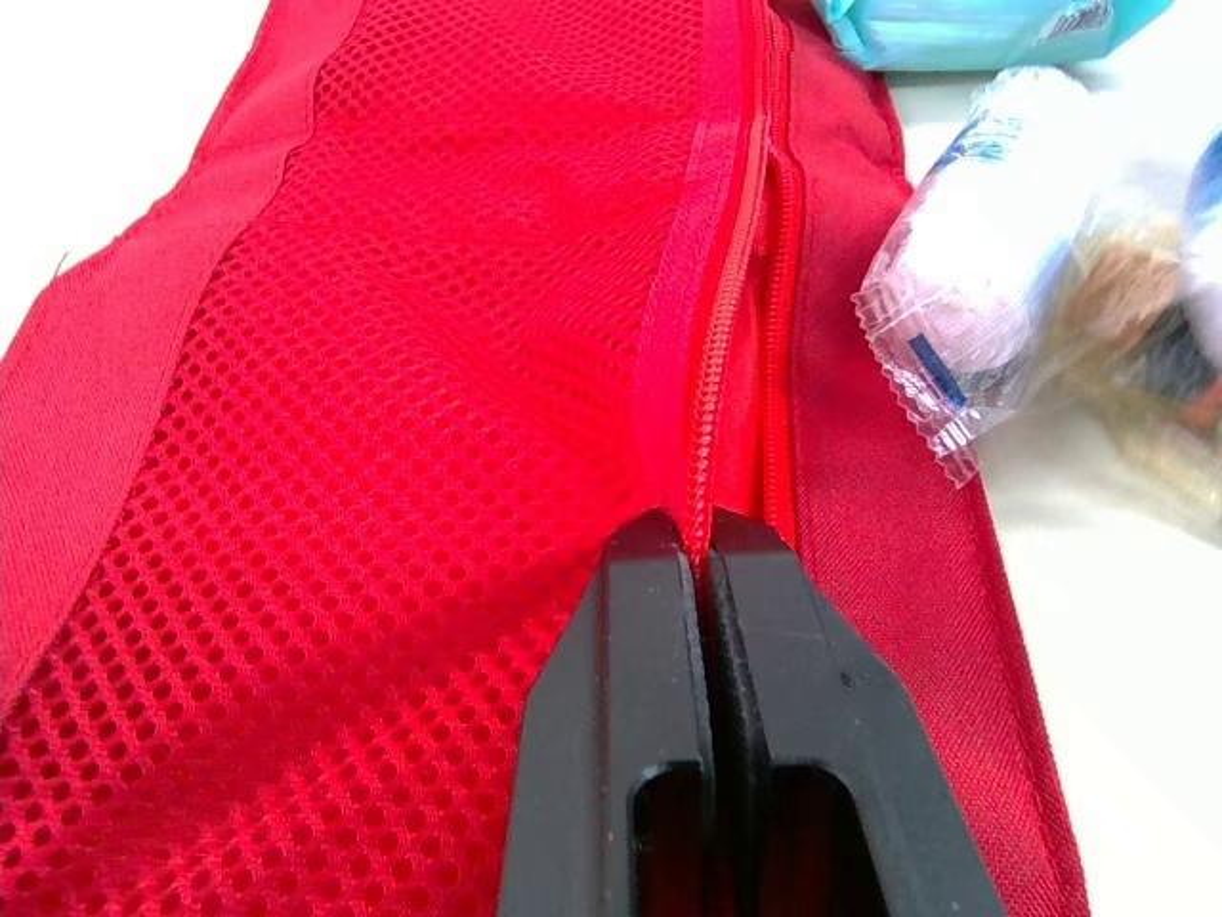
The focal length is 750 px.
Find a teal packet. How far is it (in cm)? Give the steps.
Location: (875, 33)
Edges: (833, 35), (1131, 35)
Apparent size = 1131 − 833 = 298 px
Real size ≈ 7.2 cm
Distance = focal length × real size / apparent size = 750 × 7.2 / 298 = 18.1 cm
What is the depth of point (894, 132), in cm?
17.6
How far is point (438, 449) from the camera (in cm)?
12.0
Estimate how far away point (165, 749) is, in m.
0.101
